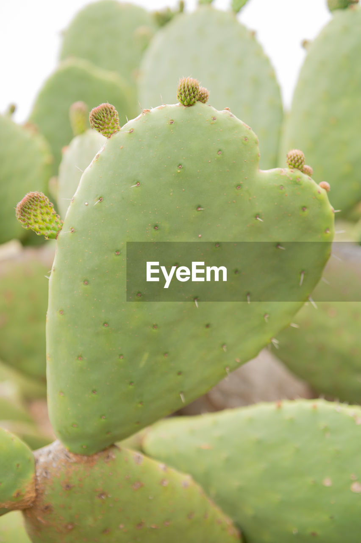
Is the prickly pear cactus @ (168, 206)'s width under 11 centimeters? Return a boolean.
False
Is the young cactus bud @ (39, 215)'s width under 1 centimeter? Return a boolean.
False
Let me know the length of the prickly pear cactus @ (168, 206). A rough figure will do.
About 30 centimeters.
